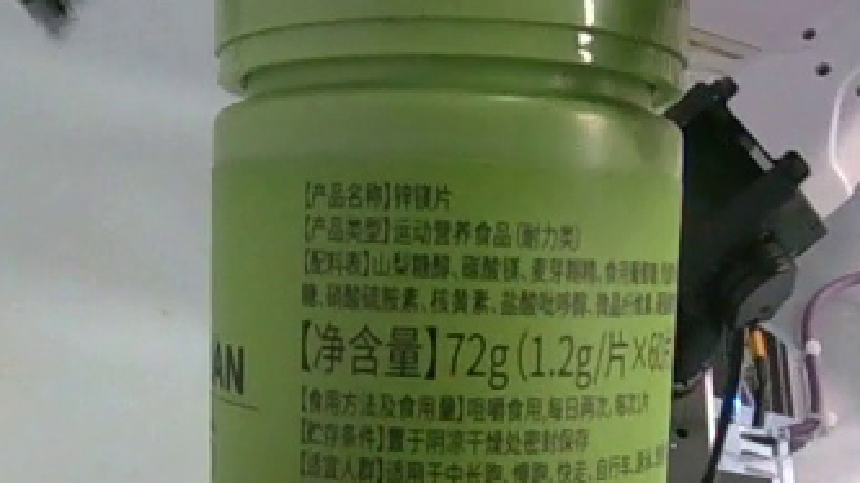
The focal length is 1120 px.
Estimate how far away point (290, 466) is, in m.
0.104
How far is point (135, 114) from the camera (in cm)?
58.5
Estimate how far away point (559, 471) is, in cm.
10.2
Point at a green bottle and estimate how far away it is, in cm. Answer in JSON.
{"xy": [445, 432], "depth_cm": 10.0}
